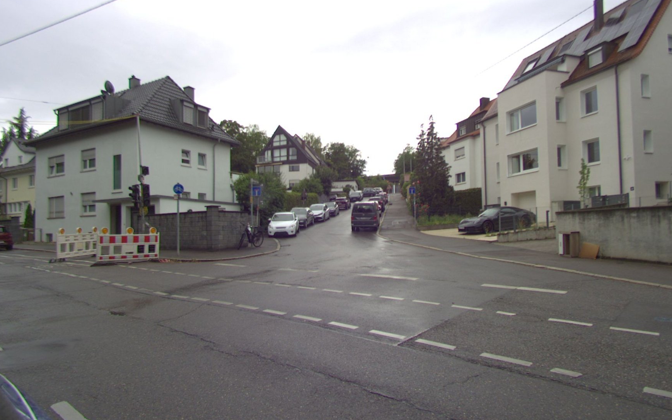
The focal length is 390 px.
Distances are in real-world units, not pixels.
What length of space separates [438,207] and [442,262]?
731 inches

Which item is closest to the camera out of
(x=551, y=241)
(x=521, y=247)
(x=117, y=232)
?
(x=521, y=247)

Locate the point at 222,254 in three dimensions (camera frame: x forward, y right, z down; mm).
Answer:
(16318, -4823, 1826)

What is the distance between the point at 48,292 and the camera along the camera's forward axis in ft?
28.5

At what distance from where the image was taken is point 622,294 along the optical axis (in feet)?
22.5

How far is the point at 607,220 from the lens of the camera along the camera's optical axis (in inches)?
466

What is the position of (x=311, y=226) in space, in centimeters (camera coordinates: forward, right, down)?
(3271, -210, 136)

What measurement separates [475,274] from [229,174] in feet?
80.3

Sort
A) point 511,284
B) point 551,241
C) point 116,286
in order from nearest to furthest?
point 511,284, point 116,286, point 551,241

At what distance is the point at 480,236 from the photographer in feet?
66.6

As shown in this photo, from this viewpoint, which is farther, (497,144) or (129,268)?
(497,144)

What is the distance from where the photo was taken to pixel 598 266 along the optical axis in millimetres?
10144

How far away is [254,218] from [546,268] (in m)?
18.3

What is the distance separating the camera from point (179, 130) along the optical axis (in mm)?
25762

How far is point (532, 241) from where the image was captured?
57.2 feet

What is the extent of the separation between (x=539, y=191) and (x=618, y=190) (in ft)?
14.2

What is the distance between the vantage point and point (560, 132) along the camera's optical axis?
24737 mm

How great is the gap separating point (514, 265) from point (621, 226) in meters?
3.53

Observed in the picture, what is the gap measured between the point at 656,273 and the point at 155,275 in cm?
1271

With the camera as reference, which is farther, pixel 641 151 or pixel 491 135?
pixel 491 135

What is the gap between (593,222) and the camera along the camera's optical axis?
1225cm

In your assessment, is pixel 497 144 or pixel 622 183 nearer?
pixel 622 183

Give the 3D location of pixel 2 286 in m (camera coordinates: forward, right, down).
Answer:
(9.46, -8.27, 1.85)
